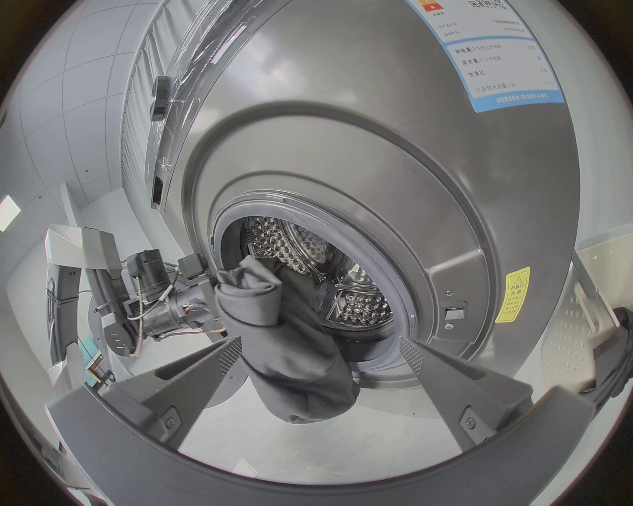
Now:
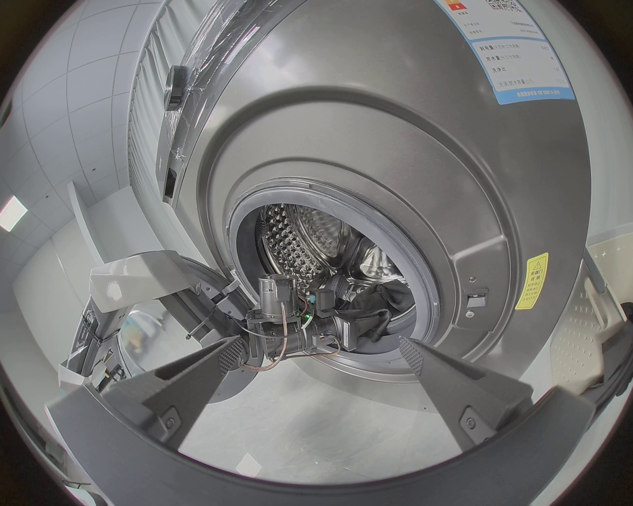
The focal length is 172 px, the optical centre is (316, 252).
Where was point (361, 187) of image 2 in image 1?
[335, 202]
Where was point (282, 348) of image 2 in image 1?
moved
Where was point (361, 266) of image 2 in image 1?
[349, 272]
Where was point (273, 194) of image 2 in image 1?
[251, 207]
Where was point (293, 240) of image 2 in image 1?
[281, 246]
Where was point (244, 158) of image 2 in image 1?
[225, 170]
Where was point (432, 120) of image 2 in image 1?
[404, 133]
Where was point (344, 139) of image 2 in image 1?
[316, 154]
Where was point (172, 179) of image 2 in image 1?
[159, 186]
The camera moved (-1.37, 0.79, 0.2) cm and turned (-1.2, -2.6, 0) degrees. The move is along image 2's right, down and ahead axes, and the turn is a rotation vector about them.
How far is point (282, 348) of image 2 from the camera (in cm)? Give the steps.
Match in image 1: it moved, so can't triangulate
Depth ≈ 20.9 cm
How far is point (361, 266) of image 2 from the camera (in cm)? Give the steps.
Match in image 1: (349, 272)
Lens distortion: small
Without the rotation = (349, 272) rotated by (1.2, 2.6, 0) degrees = (357, 269)
Parallax in x = 357 − 361 = -4 px, too small to triangulate
Depth ≈ 54.5 cm
